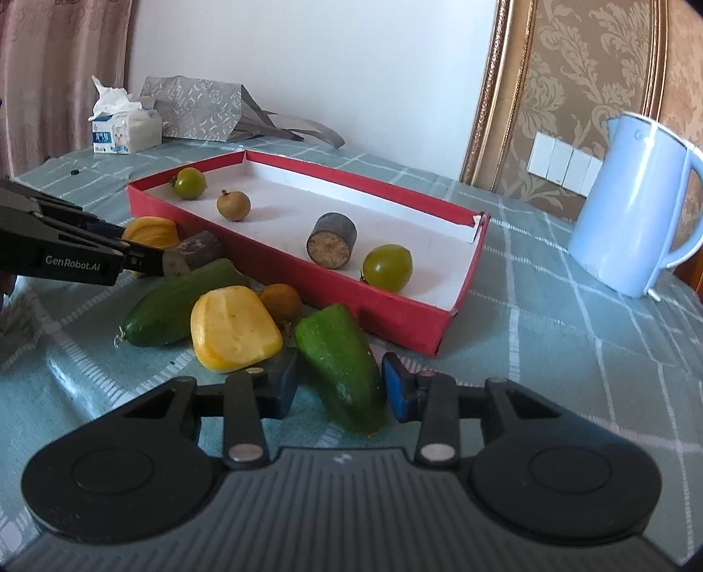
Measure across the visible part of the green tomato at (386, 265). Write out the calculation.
Physical size ~ 3.3 cm
Endpoints: (365, 258), (411, 274)
Size in pixels = sqrt((411 - 365)**2 + (274 - 258)**2) = 49 px
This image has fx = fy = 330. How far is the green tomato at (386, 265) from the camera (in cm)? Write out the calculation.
Distance = focal length * physical size / size in pixels = 330 * 3.3 / 49 = 22.2 cm
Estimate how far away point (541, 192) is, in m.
0.580
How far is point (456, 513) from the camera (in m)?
0.040
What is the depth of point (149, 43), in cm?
81.7
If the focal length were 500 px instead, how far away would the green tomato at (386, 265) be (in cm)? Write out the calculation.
Distance = focal length * physical size / size in pixels = 500 * 3.3 / 49 = 33.7 cm
